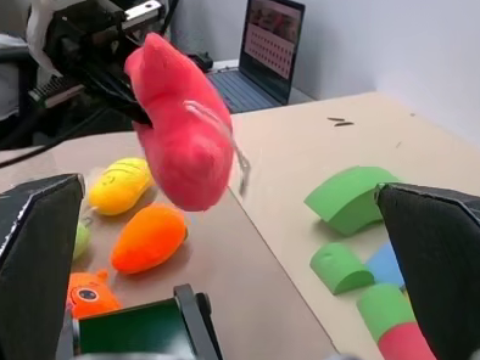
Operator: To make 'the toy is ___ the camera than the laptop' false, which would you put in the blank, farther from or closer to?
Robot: farther from
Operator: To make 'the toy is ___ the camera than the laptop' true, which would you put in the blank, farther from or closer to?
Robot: closer to
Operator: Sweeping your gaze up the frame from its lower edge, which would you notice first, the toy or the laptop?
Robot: the toy
